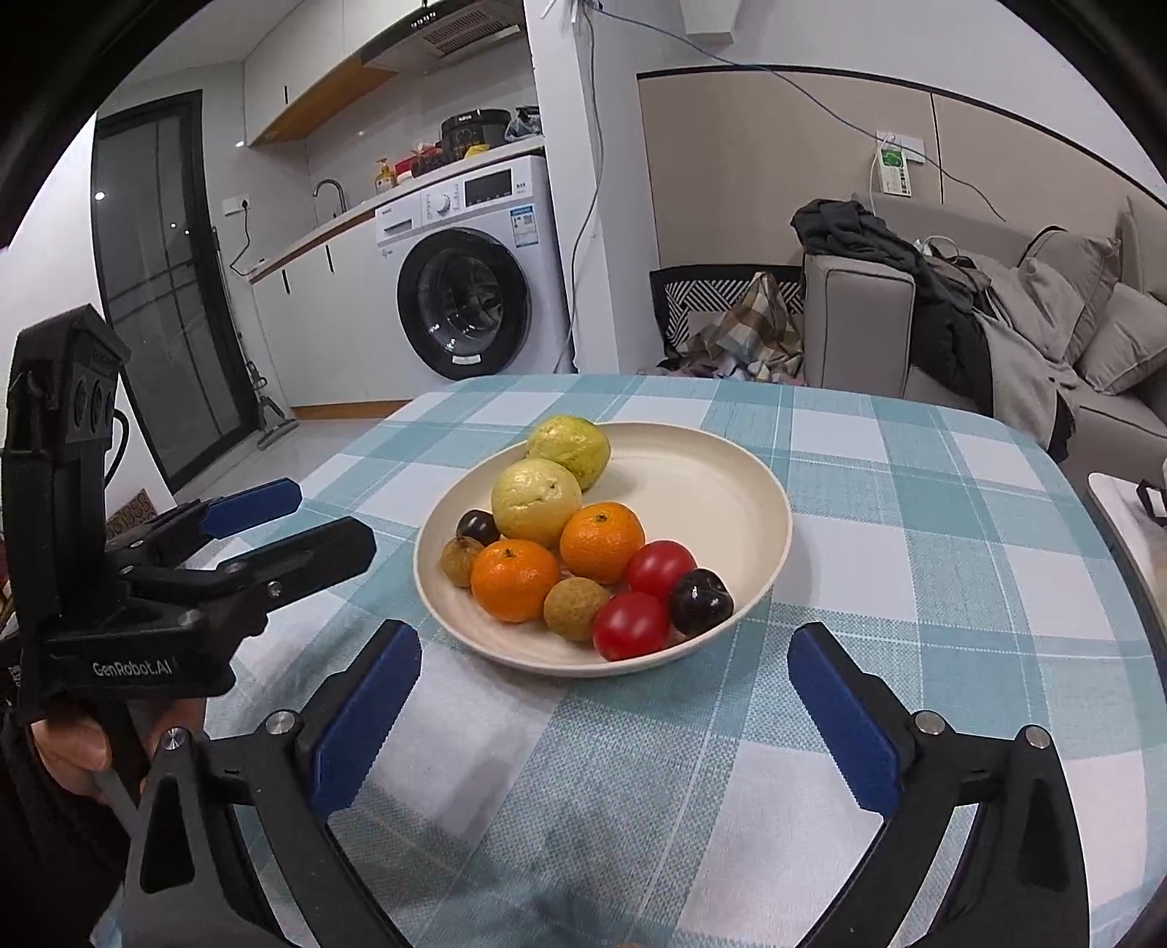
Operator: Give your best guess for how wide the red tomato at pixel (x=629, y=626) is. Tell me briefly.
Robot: About 29 millimetres.
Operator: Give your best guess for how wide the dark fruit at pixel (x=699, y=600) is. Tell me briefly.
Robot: About 24 millimetres.
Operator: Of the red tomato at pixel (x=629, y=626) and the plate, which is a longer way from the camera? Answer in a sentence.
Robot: I'd go with the plate.
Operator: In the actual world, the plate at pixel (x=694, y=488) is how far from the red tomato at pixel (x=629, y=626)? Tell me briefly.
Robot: Just about 130 millimetres.
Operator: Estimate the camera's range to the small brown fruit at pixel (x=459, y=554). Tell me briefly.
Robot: Maybe 214 millimetres.
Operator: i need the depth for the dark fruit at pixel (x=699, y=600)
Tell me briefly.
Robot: Approximately 162 millimetres.
